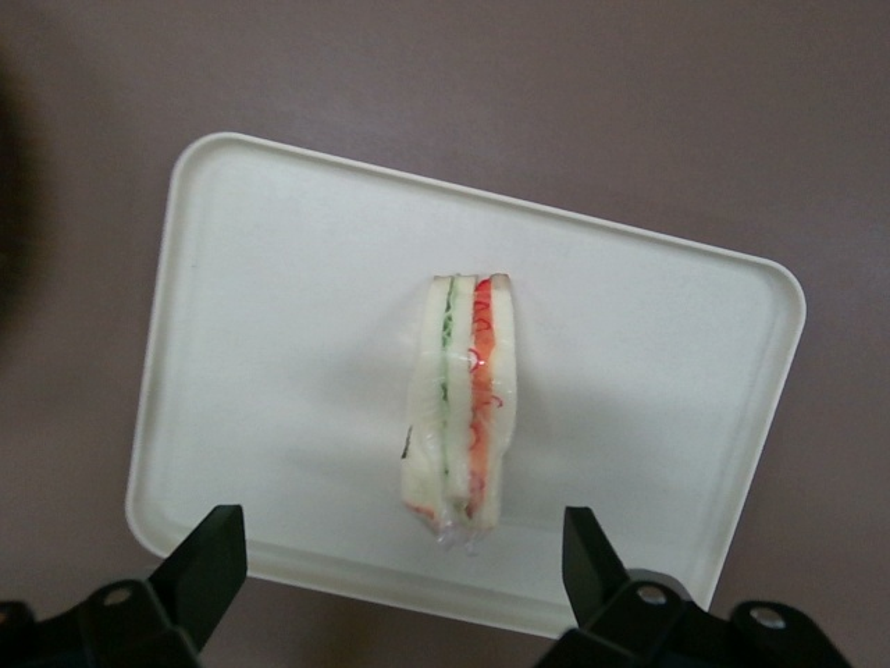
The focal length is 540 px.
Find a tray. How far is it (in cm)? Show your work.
Position in the image: (657, 340)
Edge pixels: (151, 333), (754, 471)
Size in the image = √((754 − 151)² + (471 − 333)²) = 619 px
Actual size ≈ 38.2 cm
Distance = focal length × actual size ÷ size in the image = 540 × 38.2 ÷ 619 = 33.3 cm
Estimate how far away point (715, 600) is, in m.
0.357
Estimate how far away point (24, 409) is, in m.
0.337
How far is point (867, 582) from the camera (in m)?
0.355
